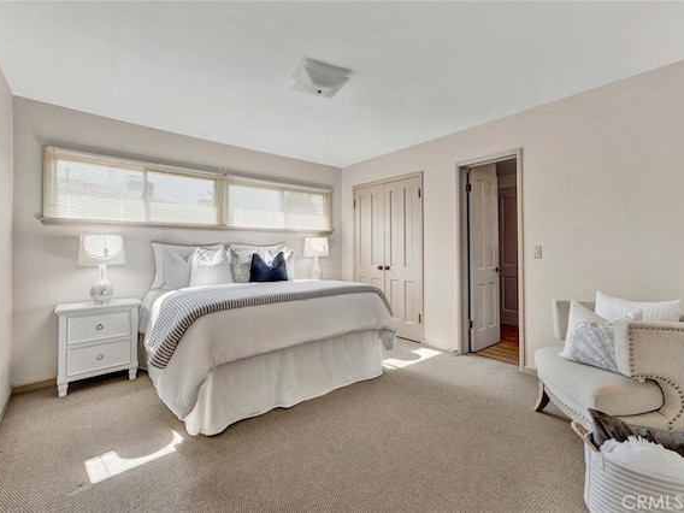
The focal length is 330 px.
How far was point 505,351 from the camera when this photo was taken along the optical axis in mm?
3723

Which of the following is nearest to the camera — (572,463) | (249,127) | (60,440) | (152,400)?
(572,463)

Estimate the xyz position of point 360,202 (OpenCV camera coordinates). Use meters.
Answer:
(0.28, -0.78, 4.79)

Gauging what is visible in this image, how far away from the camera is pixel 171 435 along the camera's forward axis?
2.10 metres

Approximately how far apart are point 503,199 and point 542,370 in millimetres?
3697

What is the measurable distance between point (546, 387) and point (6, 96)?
4.43 m

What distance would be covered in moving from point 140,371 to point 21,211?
1689mm

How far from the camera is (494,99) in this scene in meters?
2.78

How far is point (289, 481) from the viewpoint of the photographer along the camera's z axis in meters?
1.64

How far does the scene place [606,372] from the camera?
1765 millimetres

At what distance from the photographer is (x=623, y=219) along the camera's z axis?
8.02ft

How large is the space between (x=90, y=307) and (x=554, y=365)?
11.4 feet

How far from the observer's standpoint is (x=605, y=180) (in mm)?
2526

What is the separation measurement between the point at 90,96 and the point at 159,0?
158 cm

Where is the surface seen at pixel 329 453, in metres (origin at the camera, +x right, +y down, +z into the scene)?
(-0.07, 1.10, 1.85)

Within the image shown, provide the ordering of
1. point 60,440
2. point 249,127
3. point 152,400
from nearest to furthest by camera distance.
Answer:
1. point 60,440
2. point 152,400
3. point 249,127

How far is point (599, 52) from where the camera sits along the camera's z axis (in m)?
2.10

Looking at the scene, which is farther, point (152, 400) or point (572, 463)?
point (152, 400)

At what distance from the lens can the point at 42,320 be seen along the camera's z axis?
114 inches

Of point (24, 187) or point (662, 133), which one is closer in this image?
point (662, 133)

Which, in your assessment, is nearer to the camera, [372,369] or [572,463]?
[572,463]

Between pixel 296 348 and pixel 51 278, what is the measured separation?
2262 millimetres

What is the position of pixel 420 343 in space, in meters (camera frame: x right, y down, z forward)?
(0.97, 1.06, 3.98)
